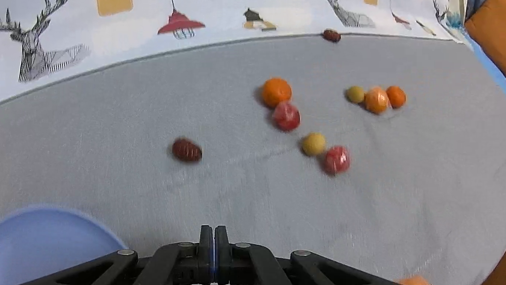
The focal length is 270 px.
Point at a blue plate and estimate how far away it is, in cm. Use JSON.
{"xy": [41, 240], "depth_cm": 20.7}
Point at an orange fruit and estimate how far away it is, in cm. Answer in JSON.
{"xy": [276, 91], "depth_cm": 31.2}
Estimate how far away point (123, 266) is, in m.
0.08
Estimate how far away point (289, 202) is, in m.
0.26
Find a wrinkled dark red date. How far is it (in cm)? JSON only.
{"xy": [184, 149], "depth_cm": 27.3}
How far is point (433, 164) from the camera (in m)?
0.30
